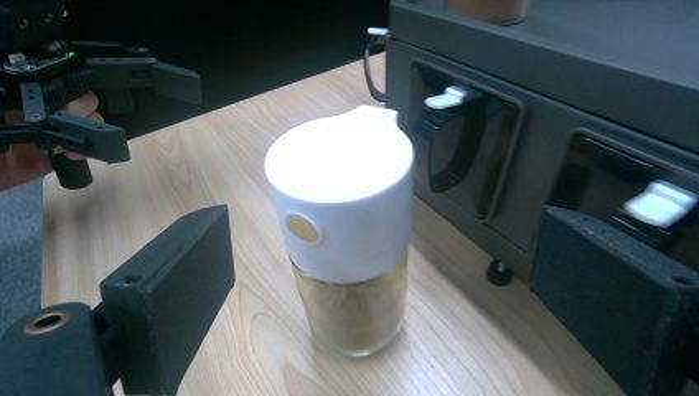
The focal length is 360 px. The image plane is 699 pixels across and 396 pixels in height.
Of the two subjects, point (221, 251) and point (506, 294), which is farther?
point (506, 294)

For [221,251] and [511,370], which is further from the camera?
[511,370]

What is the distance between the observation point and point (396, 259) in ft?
0.580

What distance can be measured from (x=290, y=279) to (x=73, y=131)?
0.171m

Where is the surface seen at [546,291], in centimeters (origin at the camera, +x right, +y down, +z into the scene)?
(5.0, 2.4, 9.1)

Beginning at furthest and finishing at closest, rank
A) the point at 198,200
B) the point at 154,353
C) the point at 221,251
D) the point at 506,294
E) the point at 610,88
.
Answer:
1. the point at 198,200
2. the point at 506,294
3. the point at 610,88
4. the point at 221,251
5. the point at 154,353

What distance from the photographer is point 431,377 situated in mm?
199

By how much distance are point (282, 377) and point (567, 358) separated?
0.532 ft

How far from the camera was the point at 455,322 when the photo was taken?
0.223m

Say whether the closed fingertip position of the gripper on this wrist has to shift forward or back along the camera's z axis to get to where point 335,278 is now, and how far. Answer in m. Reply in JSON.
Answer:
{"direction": "forward", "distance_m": 0.058}

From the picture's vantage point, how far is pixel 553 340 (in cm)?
20.8

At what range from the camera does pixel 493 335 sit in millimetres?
214

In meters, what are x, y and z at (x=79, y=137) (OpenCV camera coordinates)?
(-0.168, -0.038, 0.223)

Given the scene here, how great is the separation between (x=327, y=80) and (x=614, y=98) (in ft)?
1.416

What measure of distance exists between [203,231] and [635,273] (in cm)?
8.7

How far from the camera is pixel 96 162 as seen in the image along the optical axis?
42.5 centimetres

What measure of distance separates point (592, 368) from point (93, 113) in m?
0.392

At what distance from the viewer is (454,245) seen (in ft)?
0.889

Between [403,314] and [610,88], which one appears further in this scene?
[403,314]

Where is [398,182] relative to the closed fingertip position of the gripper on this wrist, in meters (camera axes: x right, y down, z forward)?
(0.011, -0.013, 0.035)

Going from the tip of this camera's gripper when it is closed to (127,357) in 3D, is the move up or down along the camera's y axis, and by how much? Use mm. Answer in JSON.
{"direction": "down", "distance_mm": 21}

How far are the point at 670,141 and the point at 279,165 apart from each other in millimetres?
166

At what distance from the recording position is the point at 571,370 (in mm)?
194

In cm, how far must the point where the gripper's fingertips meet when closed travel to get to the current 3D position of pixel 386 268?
6.8

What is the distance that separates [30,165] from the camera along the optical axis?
0.293 metres

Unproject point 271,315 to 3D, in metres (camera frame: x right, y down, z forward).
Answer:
(-0.052, 0.080, 0.242)

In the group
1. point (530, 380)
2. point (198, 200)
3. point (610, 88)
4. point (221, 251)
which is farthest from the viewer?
point (198, 200)
